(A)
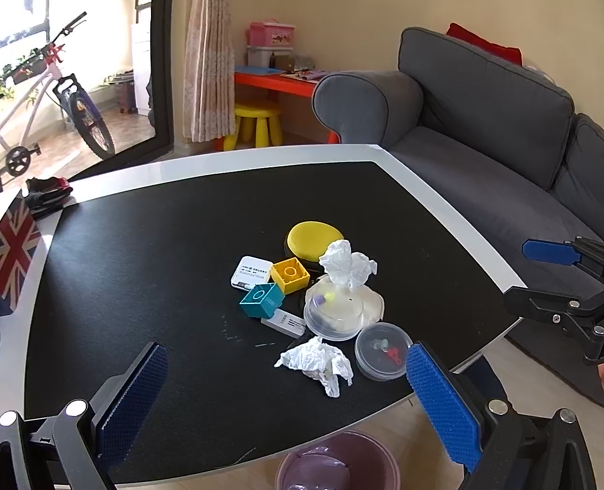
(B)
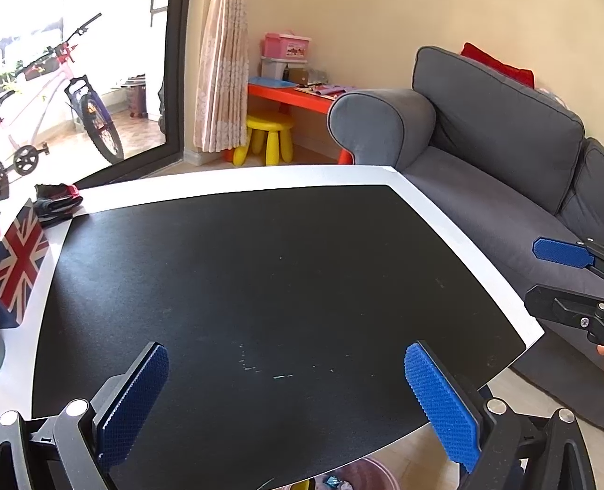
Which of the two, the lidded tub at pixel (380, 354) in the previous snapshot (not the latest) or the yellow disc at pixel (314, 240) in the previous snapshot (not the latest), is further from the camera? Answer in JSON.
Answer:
{"answer": "yellow disc"}
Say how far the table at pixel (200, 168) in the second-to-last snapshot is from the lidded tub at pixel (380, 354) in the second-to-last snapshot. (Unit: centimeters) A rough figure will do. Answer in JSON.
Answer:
{"answer_cm": 44}
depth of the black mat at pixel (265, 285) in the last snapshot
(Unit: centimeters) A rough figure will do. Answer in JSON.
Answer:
{"answer_cm": 34}
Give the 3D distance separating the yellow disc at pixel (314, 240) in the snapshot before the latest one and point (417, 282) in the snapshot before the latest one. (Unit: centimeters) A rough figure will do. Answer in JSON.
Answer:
{"answer_cm": 15}
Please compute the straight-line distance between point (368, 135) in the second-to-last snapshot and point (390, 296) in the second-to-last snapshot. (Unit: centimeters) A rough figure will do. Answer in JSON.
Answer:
{"answer_cm": 53}
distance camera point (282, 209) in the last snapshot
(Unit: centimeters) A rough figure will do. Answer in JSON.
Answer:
{"answer_cm": 47}
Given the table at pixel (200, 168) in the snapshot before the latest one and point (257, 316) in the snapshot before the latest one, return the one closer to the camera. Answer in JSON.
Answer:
{"answer": "point (257, 316) in the snapshot before the latest one"}
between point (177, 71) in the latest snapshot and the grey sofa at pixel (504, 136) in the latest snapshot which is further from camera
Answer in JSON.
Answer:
{"answer": "point (177, 71) in the latest snapshot"}
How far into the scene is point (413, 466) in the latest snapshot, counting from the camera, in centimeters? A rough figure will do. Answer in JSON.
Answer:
{"answer_cm": 53}
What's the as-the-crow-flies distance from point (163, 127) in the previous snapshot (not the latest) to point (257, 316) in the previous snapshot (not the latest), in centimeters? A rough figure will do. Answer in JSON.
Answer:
{"answer_cm": 149}
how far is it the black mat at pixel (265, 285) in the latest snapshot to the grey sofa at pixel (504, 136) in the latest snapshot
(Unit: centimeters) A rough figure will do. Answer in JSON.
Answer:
{"answer_cm": 109}
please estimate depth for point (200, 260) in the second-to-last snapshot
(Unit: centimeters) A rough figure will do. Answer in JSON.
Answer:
{"answer_cm": 33}
